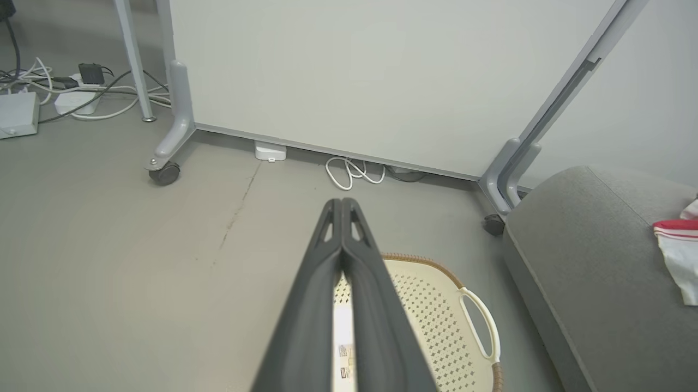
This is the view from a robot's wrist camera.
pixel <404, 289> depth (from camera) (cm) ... 50
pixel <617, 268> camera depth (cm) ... 40
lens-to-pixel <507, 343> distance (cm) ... 55
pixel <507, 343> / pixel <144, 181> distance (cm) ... 91
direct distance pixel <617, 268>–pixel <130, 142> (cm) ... 112
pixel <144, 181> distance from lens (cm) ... 64
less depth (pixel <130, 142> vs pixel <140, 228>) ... pixel <140, 228>
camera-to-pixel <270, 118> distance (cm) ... 73
